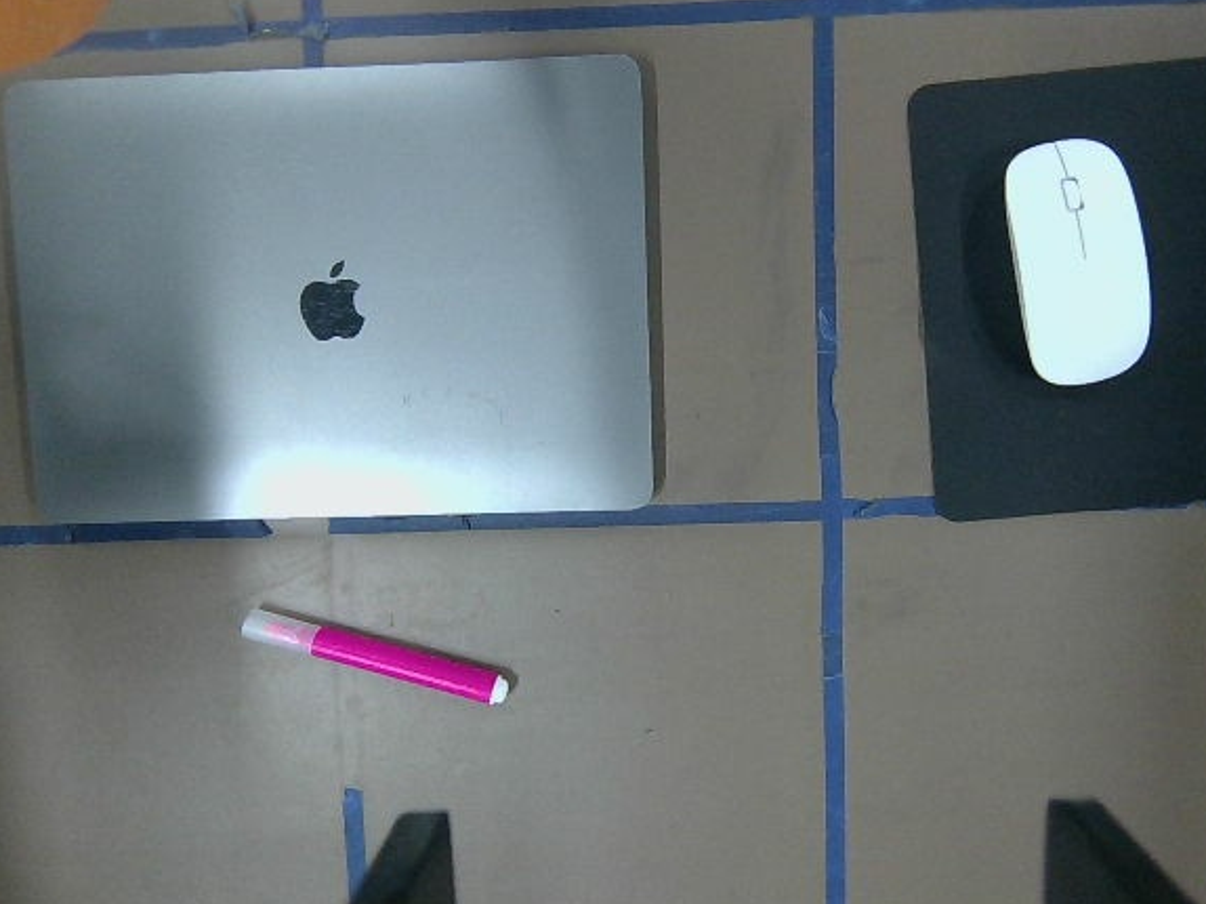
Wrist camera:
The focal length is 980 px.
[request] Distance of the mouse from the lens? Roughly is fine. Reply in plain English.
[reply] The mouse is at a depth of 443 mm.
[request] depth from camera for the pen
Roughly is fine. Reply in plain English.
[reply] The pen is at a depth of 487 mm.
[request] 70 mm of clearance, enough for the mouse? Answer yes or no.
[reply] yes
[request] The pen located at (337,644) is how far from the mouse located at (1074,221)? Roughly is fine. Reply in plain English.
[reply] The actual distance between the mouse located at (1074,221) and the pen located at (337,644) is close to 405 mm.
